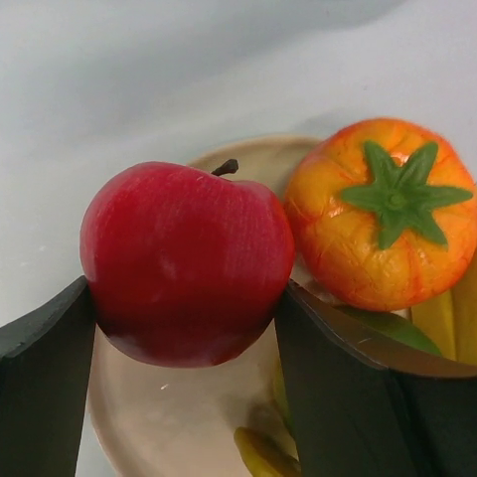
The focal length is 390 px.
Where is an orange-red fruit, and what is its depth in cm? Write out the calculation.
Pixel: (380, 229)
Opposite edges: (343, 129), (428, 299)
Span in pixels = sqrt((428 - 343)**2 + (299 - 129)**2) = 190 px
Actual span ~ 7.4 cm
Distance from the camera = focal length * actual span / span in pixels = 390 * 7.4 / 190 = 15.2 cm
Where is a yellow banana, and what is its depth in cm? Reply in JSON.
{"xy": [476, 298], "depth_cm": 16.2}
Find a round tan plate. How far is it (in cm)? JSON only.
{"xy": [166, 417], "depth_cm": 18.8}
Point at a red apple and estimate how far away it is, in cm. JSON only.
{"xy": [186, 260], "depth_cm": 11.1}
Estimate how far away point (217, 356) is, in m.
0.13
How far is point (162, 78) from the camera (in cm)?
20.1
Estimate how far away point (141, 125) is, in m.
0.20
